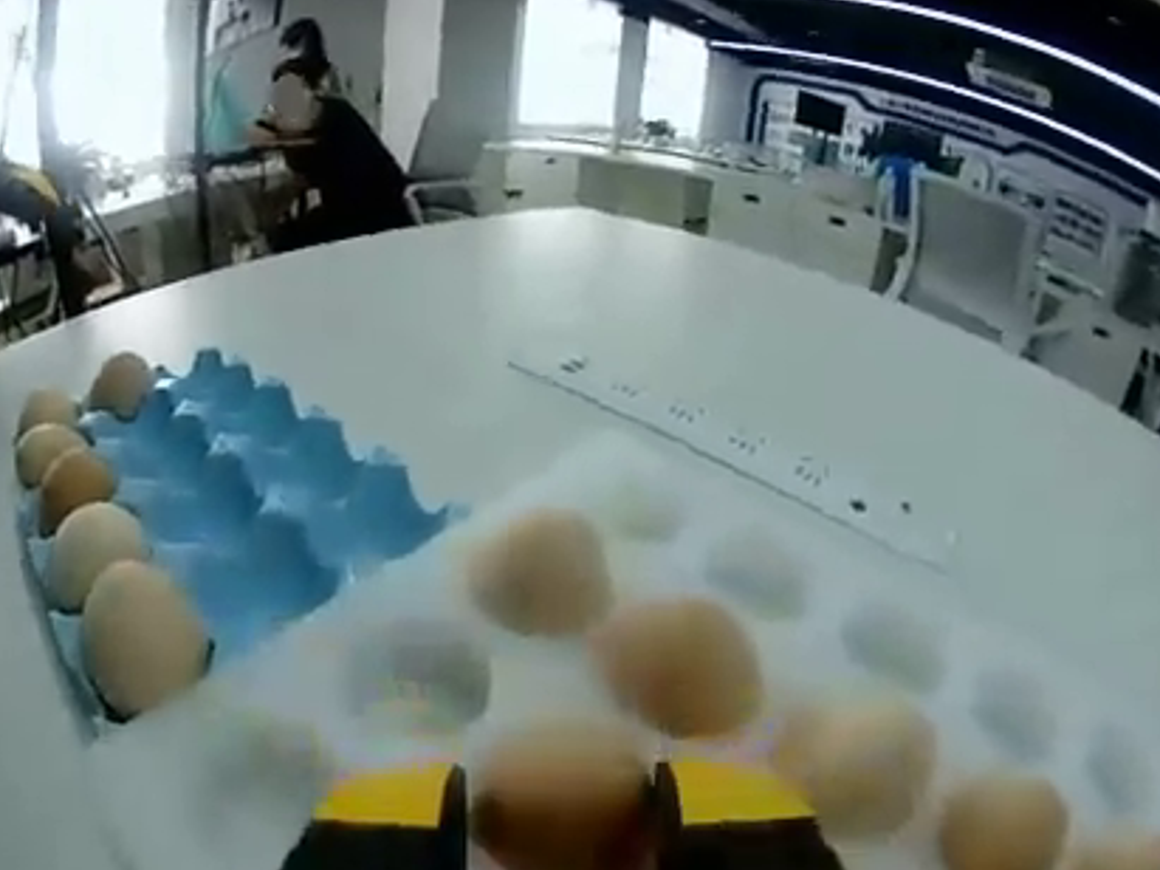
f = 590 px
compared to the tan egg at pixel <537, 574>, the blue egg tray at pixel <249, 490> is more to the left in this shot.
The vertical direction in the picture that takes the brown egg at pixel <681, 665> to the blue egg tray at pixel <249, 490> is up.
In this picture, the brown egg at pixel <681, 665> is positioned, with respect to the blue egg tray at pixel <249, 490>, to the right.
